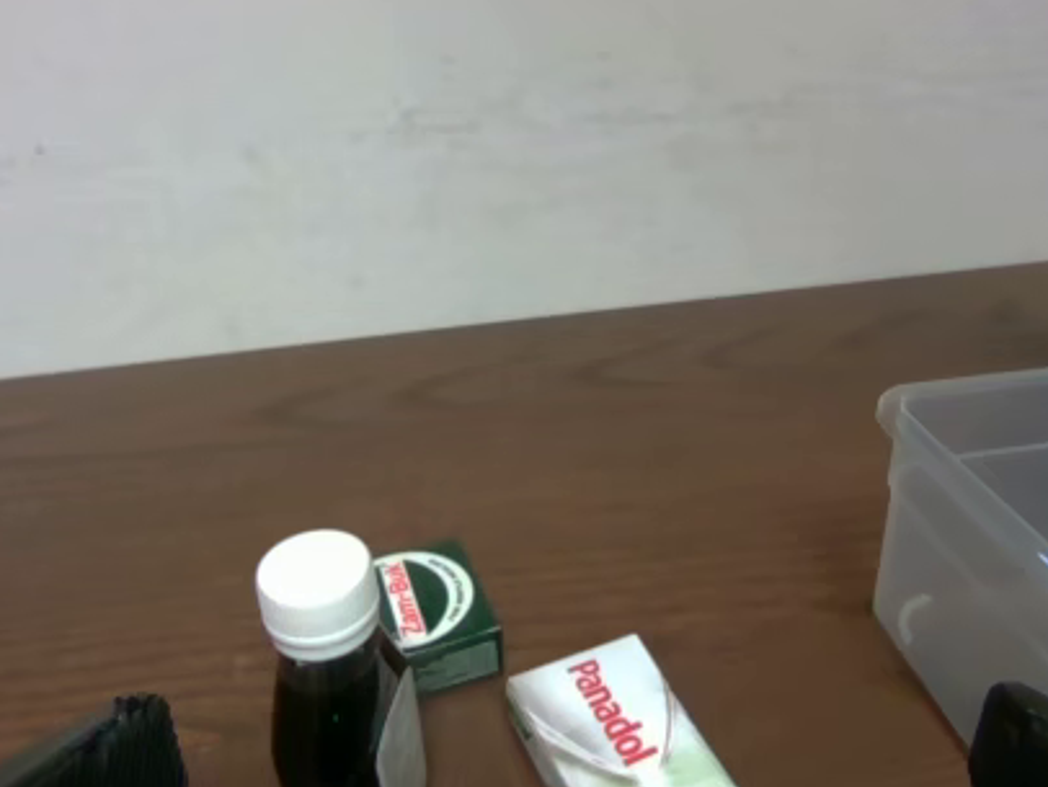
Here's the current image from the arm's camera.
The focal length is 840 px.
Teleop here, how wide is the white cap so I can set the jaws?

28 mm

